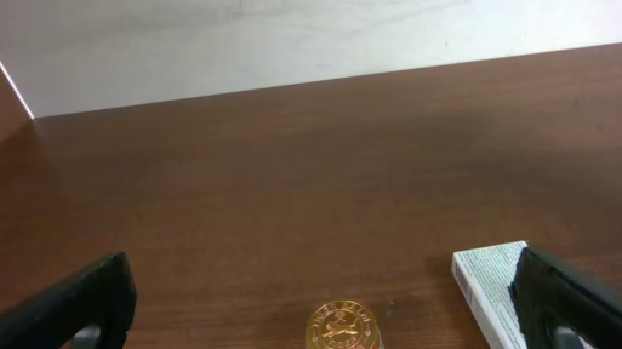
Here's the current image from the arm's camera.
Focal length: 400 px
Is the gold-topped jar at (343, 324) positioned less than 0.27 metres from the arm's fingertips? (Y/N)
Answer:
Y
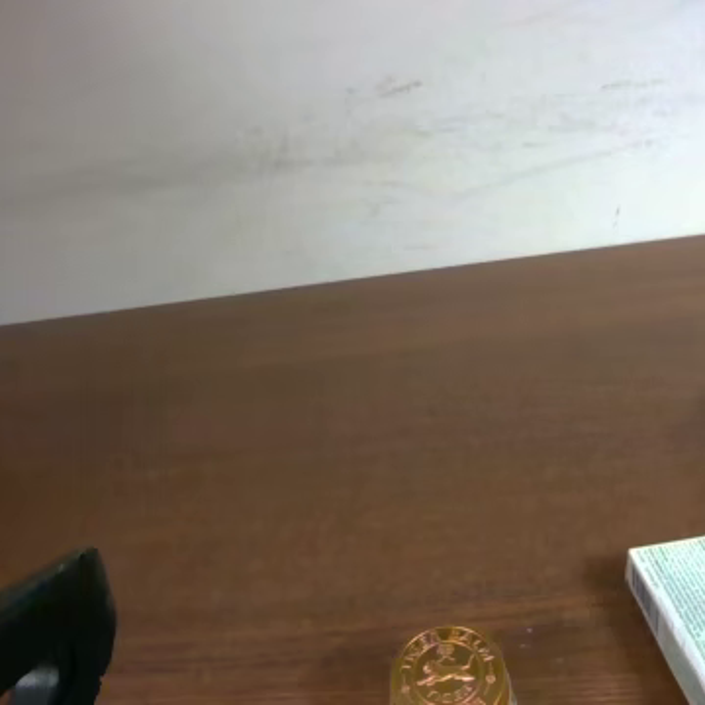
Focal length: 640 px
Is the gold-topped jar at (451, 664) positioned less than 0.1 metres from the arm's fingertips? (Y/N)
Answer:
N
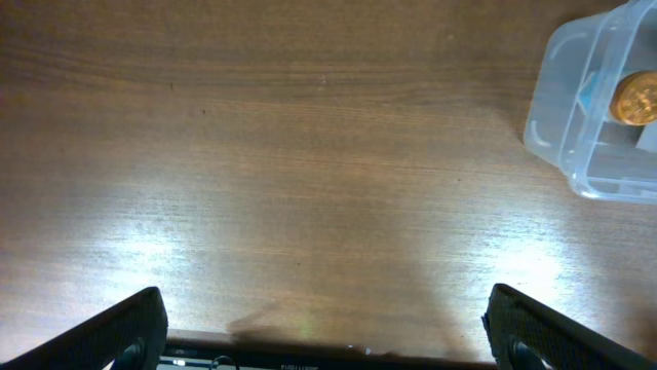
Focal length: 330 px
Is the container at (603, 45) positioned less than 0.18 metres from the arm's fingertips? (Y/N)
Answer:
N
